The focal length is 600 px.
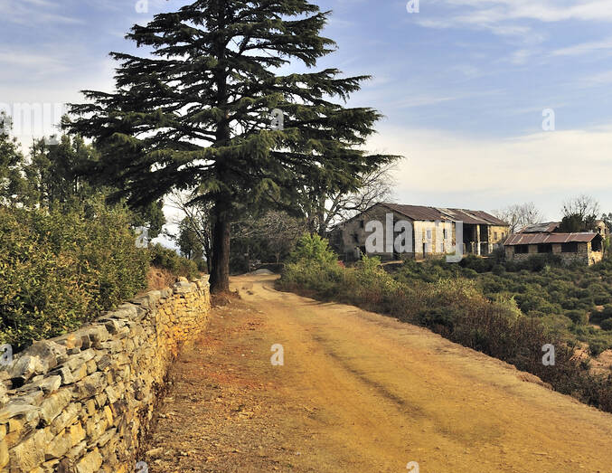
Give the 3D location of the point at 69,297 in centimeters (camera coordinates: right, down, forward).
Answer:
(-273, 74, 772)

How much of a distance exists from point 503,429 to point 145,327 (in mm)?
5967

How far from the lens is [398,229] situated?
191 feet

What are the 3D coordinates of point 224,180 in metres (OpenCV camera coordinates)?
(-2.96, -2.08, 24.18)

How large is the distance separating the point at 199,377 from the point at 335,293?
1681 centimetres

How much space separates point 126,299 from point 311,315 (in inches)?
433

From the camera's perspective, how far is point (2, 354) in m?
5.75

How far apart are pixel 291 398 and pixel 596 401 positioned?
5925 mm

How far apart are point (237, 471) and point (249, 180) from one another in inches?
672

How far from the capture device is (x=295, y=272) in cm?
3637

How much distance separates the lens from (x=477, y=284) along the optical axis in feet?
120

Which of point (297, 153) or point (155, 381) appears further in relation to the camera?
point (297, 153)

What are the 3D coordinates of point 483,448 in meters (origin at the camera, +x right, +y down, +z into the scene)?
(2.58, 3.11, 8.39)

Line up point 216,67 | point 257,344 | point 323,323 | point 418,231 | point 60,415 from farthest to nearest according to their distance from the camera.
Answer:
point 418,231
point 216,67
point 323,323
point 257,344
point 60,415

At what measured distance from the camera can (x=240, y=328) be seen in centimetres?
1825

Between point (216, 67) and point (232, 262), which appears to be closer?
point (216, 67)

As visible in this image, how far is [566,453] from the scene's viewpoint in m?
8.10

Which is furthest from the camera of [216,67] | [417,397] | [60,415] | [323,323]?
[216,67]

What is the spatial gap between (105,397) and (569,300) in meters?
32.5

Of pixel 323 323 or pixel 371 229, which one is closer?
pixel 323 323

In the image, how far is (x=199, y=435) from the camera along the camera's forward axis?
29.1 ft

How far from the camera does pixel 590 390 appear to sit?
1129 centimetres

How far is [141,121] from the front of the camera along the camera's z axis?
2403 centimetres
